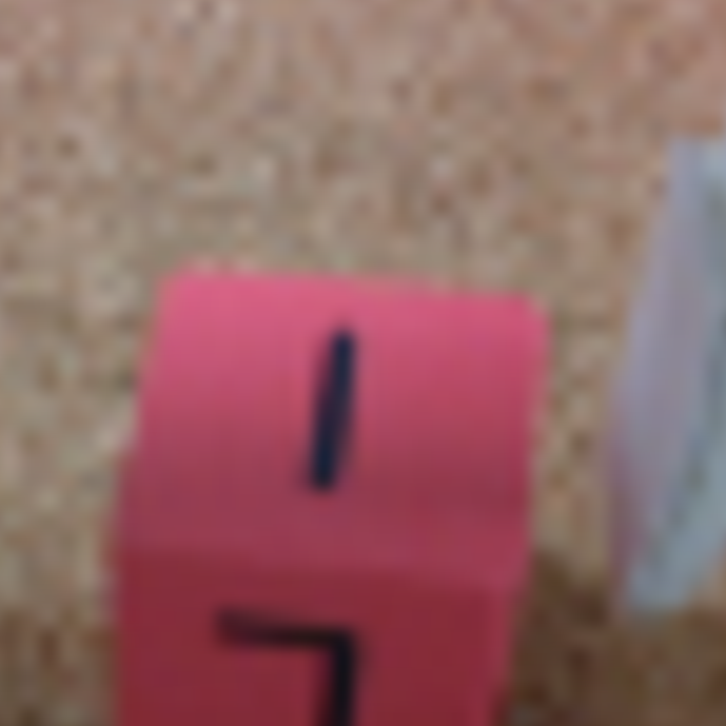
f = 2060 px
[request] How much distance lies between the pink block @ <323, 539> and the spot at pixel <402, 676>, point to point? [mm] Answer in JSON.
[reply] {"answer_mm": 16}
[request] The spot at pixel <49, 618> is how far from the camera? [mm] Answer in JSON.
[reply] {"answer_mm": 204}
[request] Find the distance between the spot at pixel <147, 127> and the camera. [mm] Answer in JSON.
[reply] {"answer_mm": 261}
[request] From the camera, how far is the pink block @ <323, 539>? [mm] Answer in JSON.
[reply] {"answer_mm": 165}
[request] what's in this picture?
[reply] A blurry close-up of a pinkish-red block-like object with dark marks on it, against a speckled tan surface, with part of a pale item at the right edge.
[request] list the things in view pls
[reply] A pinkish-red object with dark markings, a pale bluish-grey item at the right edge, and a speckled tan surface.
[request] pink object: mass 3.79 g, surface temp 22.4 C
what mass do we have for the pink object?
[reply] 3.79 g
